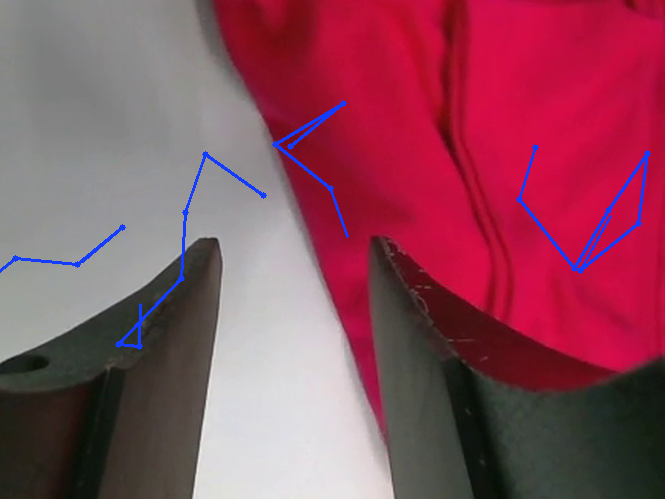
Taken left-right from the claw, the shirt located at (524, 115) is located eight centimetres right.
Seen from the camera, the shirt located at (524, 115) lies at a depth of nineteen centimetres.
